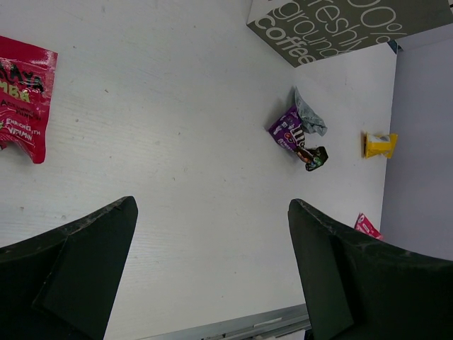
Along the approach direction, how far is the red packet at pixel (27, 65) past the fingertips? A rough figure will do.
The red packet at pixel (27, 65): 14 cm.
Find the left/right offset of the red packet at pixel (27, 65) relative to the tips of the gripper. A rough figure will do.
Around 16 cm to the left.
